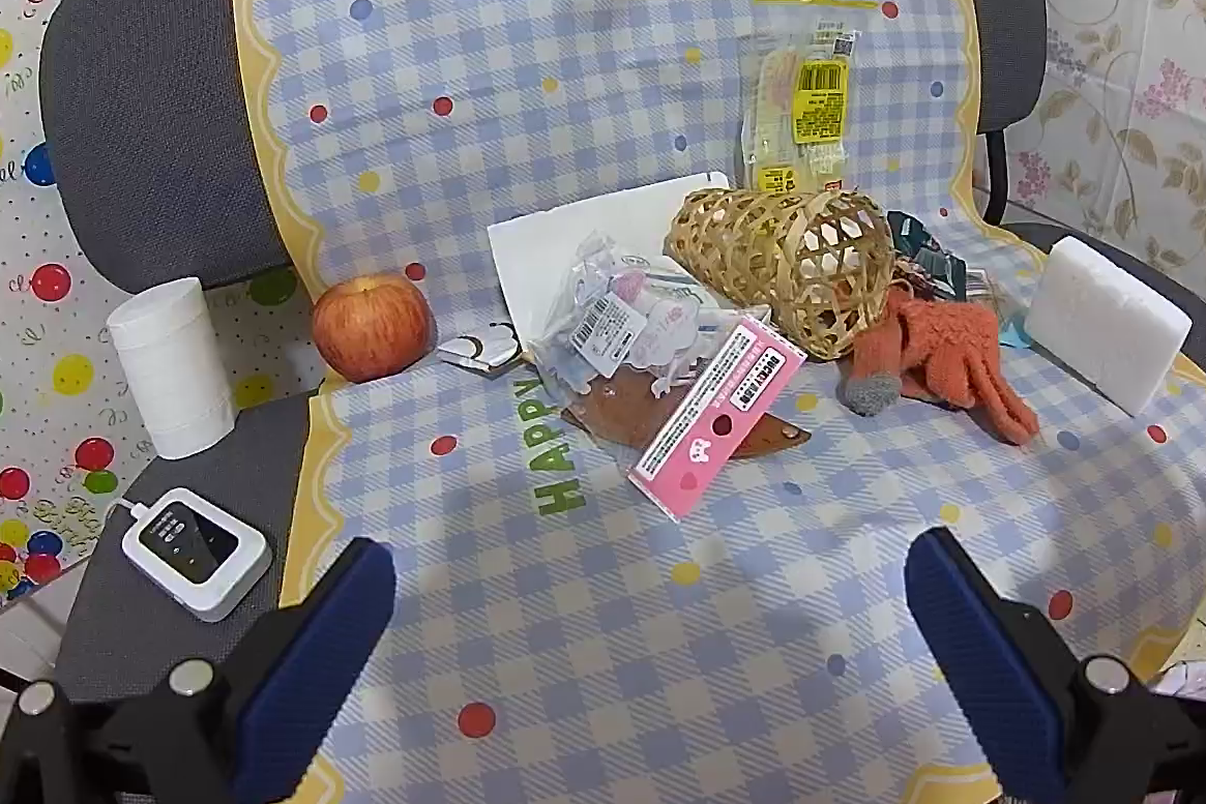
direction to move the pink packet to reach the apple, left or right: left
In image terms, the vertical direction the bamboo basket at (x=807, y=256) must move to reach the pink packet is down.
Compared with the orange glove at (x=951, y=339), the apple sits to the left in the photo.
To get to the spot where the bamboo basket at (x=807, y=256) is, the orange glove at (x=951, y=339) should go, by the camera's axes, 8.1 centimeters left, 4.3 centimeters up and 0.3 centimeters forward.
